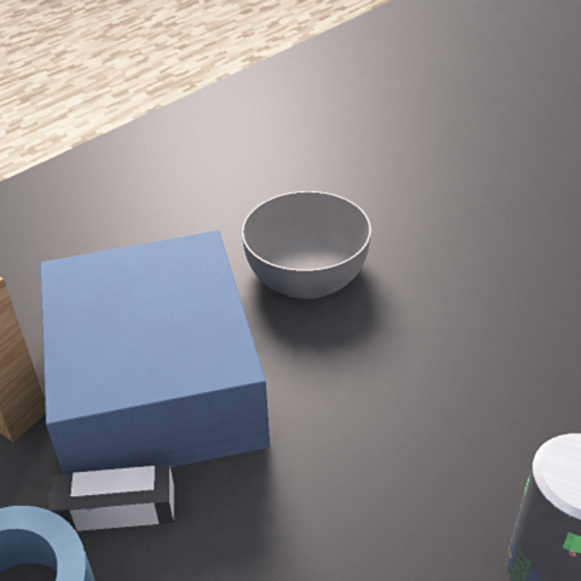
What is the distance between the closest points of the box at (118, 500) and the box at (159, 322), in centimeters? 0.6
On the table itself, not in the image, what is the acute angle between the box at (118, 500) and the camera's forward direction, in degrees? 85
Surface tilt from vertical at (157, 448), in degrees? 0
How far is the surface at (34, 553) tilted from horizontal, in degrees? 90
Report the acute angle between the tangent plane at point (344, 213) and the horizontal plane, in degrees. 83
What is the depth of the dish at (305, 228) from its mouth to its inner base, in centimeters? 5.0
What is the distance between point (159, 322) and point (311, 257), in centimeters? 23.4
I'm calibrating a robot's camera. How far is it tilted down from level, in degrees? 42
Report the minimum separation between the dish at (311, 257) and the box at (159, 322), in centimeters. 2.6
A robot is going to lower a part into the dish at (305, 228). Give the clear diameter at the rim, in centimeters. 12.5
